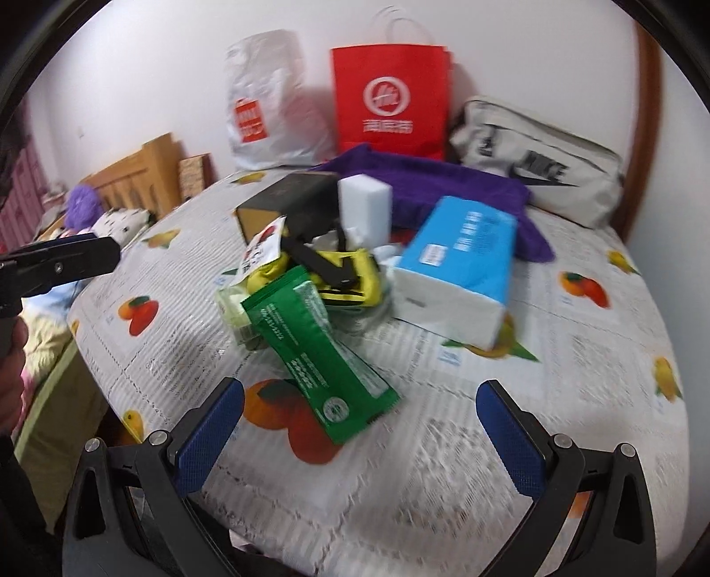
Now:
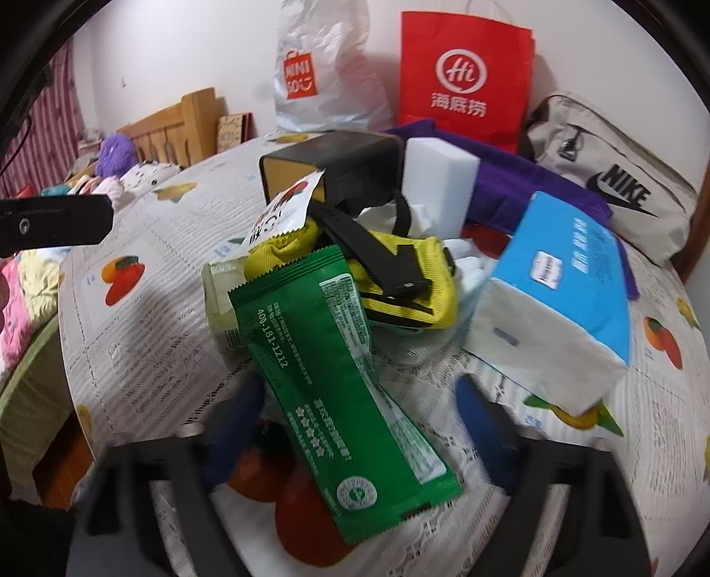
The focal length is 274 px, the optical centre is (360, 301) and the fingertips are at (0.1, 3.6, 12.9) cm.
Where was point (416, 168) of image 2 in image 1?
[347, 202]
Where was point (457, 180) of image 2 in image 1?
[375, 206]
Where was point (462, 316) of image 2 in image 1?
[389, 295]
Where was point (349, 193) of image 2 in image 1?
[304, 225]
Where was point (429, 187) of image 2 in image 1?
[358, 213]
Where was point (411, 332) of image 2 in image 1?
[356, 311]
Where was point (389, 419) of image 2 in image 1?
[346, 358]
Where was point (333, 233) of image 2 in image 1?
[296, 257]
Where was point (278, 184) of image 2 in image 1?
[253, 228]
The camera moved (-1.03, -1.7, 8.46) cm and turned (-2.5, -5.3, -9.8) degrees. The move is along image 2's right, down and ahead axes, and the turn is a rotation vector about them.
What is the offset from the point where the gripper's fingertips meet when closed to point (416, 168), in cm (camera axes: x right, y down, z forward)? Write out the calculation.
In image 1: (347, 202)
Lens distortion: too large to triangulate
Depth by eye: about 18.1 cm
Right of the camera: about 4.1 cm
Down from the camera: about -9.8 cm
From the fingertips = (right, down, depth) - fingertips = (4.1, -9.8, 18.1) - (0.1, 3.6, 12.9) = (4.0, -13.4, 5.2) cm
Is that point where the fingertips would close? no
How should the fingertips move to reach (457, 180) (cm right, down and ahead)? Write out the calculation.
In image 1: (375, 206)
Lens distortion: too large to triangulate
Depth by eye: about 16.2 cm
Right of the camera: about 6.4 cm
Down from the camera: about -8.1 cm
From the fingertips = (right, down, depth) - fingertips = (6.4, -8.1, 16.2) - (0.1, 3.6, 12.9) = (6.3, -11.7, 3.3) cm
Is that point where the fingertips would close? no
